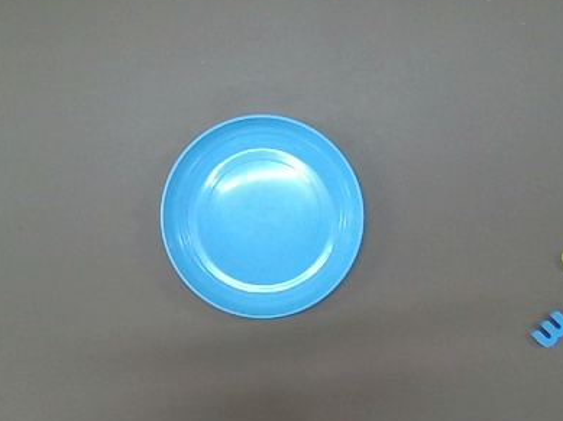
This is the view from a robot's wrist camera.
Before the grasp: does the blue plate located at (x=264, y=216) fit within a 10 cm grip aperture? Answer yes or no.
No
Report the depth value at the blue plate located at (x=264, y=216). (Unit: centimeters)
56.1 cm
